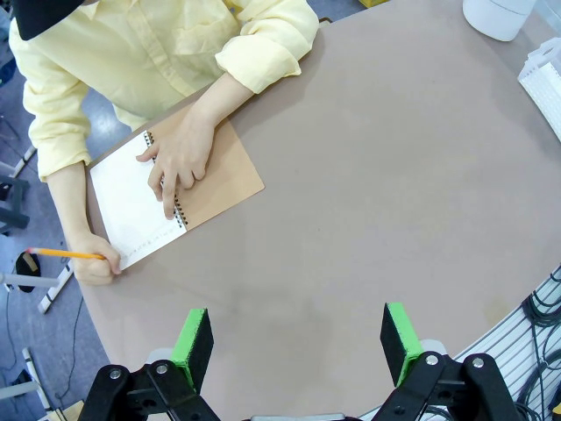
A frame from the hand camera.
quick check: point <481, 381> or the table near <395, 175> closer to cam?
Point <481, 381>
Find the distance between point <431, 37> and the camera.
0.491 m
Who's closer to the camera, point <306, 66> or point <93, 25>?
Point <93, 25>
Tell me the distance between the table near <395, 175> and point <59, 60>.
0.575 m
